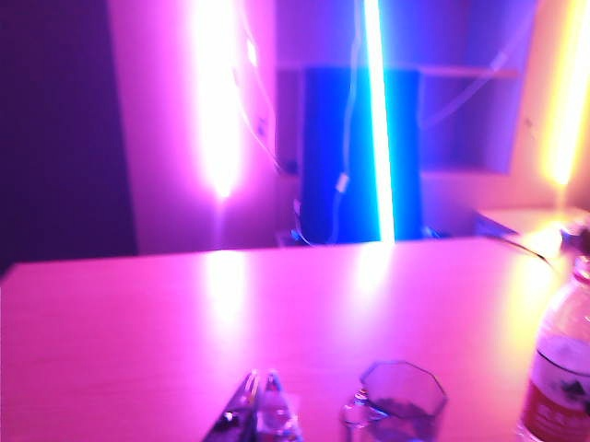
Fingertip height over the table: 314 mm
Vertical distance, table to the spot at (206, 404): 0 mm
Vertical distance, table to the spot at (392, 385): 85 mm
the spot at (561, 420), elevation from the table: 77 mm
